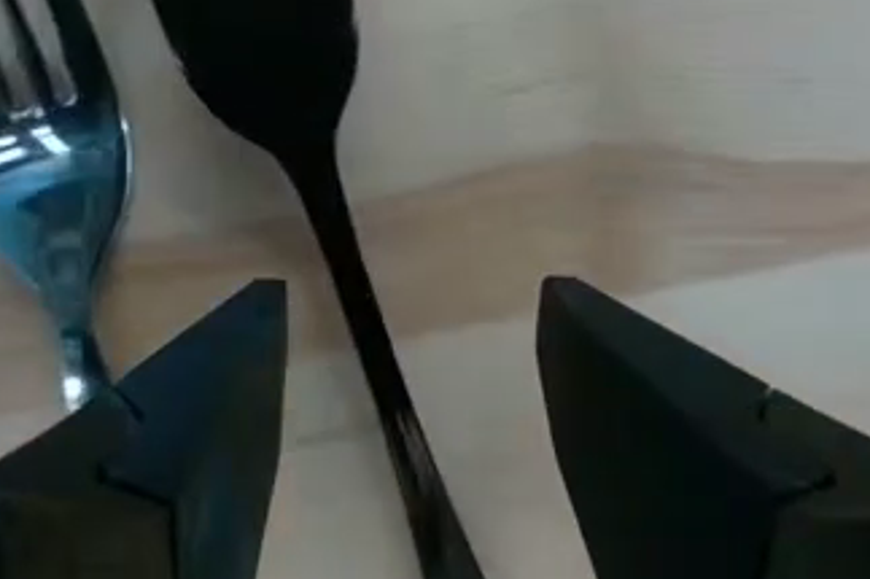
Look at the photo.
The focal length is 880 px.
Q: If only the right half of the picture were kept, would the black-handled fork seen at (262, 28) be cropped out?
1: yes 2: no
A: 1
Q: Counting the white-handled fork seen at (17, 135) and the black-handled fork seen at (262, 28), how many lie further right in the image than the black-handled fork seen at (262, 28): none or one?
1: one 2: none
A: 2
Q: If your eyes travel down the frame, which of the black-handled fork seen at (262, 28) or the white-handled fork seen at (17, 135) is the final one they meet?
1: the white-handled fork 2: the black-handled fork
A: 1
